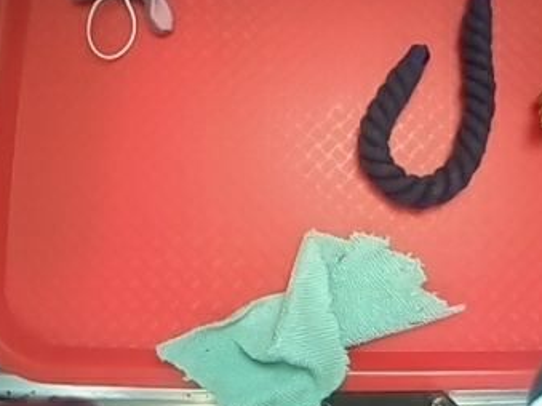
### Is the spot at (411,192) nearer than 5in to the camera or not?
no

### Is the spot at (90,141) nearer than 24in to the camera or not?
yes

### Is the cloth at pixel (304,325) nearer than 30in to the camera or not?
yes

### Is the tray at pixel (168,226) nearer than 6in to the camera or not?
no

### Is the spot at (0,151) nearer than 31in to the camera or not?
yes

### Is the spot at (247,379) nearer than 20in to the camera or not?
yes

